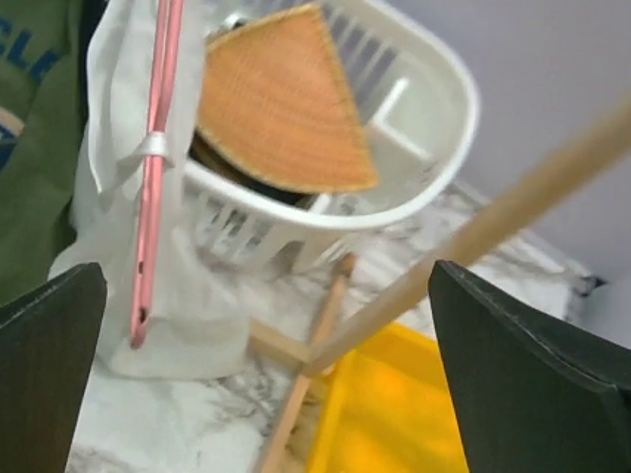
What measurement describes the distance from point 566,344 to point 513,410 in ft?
0.05

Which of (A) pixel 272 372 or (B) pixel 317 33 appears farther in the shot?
(B) pixel 317 33

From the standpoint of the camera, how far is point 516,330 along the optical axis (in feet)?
0.33

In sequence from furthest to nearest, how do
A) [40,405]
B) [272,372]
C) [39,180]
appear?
[272,372] > [39,180] > [40,405]

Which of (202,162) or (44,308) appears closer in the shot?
(44,308)

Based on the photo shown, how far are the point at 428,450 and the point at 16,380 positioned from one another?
0.53m

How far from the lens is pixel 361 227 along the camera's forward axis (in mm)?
468

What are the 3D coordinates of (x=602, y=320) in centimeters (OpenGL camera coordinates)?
(36.0, -10.5, -74.8)

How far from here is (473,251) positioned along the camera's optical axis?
322 millimetres

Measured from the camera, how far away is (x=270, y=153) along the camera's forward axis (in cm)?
58.4

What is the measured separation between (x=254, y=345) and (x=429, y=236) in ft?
0.90

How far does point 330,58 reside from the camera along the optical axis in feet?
2.11

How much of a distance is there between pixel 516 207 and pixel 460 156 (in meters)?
0.27

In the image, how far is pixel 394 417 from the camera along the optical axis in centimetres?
57.9

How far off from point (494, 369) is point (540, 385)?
0.02m

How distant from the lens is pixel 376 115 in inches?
24.63

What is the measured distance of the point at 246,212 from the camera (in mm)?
481

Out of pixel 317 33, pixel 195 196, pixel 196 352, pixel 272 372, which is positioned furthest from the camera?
pixel 317 33

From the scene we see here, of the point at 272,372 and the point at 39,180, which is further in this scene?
the point at 272,372

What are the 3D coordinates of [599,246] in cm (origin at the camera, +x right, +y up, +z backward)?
(36.5, -1.2, -76.1)

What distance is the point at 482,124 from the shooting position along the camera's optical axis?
0.71 m

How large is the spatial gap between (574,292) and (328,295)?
35.8 cm

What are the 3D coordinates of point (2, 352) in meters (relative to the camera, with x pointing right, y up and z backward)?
(-0.053, -0.020, -0.096)
